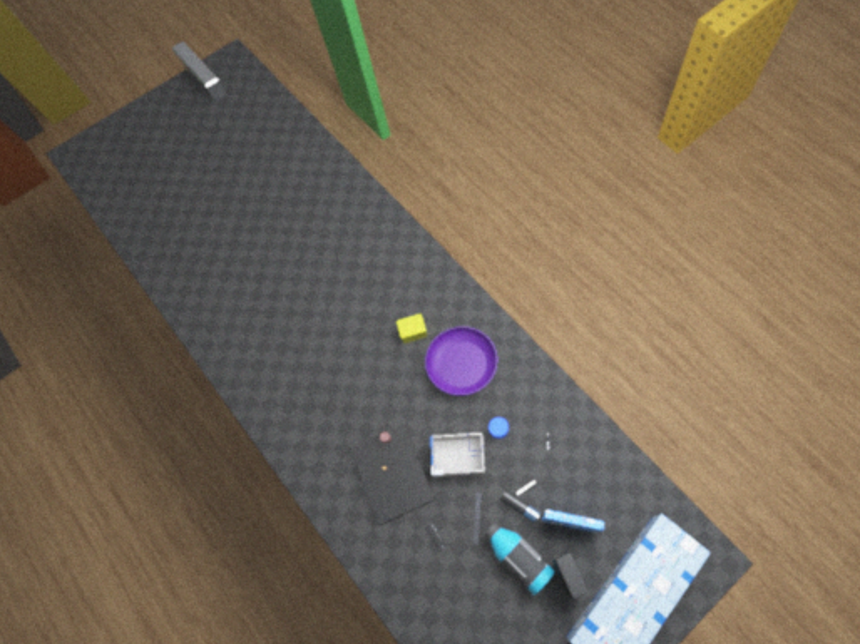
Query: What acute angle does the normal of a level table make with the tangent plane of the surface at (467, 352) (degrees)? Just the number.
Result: 89
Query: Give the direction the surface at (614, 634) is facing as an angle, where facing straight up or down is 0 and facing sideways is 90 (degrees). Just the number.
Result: 0
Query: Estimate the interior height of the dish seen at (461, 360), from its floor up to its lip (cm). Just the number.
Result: 2.4
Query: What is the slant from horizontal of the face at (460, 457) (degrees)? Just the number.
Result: 0
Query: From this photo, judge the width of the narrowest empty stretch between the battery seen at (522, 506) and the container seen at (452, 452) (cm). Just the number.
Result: 4.8
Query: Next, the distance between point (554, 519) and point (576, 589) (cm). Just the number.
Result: 10.9
